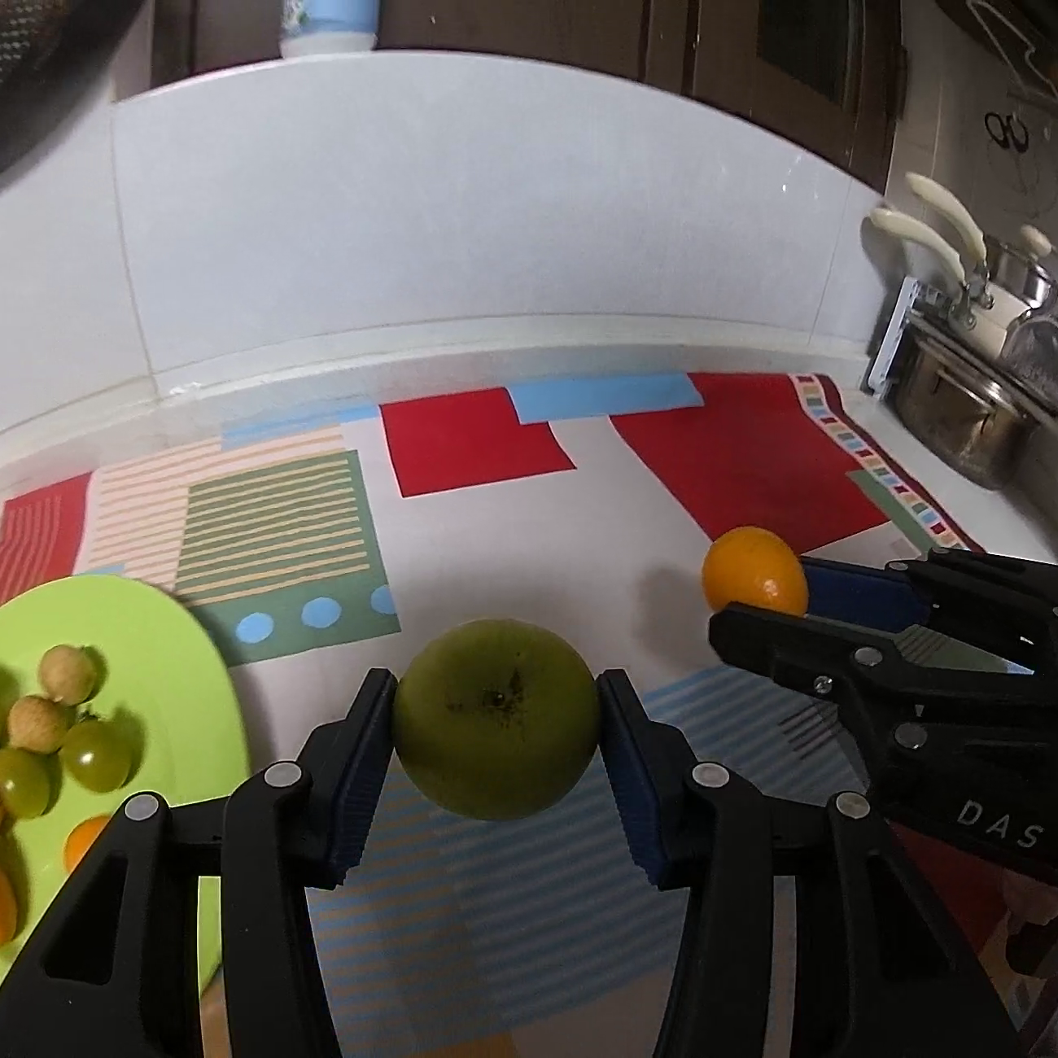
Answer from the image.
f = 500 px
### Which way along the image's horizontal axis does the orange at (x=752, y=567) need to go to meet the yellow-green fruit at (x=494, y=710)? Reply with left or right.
left

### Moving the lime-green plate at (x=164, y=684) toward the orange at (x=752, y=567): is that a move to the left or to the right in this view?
right

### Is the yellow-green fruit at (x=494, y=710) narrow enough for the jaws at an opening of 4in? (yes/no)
yes

